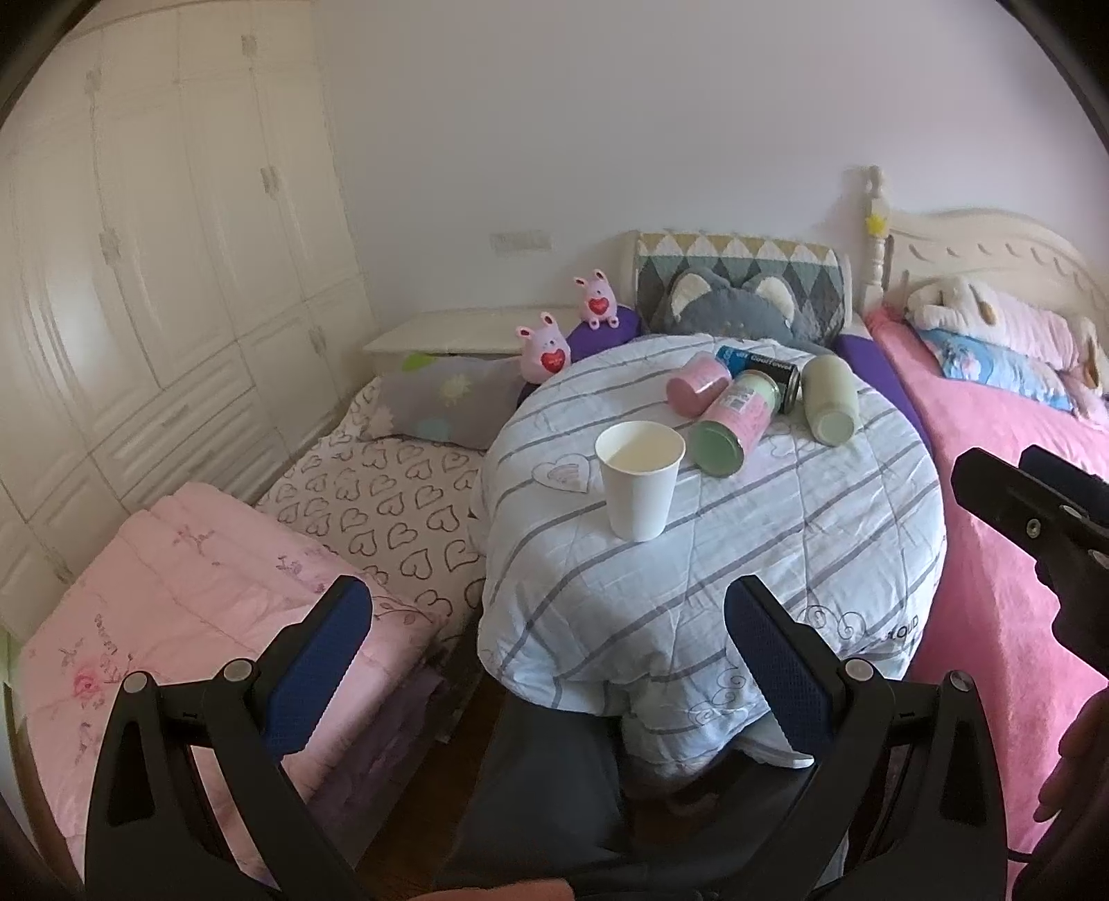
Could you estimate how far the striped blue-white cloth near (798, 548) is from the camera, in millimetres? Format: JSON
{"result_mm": 325}
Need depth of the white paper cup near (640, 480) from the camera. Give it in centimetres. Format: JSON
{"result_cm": 31.5}
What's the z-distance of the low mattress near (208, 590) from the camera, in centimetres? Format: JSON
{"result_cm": 59.1}
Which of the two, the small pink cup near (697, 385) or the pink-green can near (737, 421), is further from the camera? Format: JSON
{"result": "small pink cup"}
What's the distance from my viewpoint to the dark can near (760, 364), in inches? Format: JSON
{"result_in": 18.9}
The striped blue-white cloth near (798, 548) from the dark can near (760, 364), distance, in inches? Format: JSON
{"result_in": 10.0}
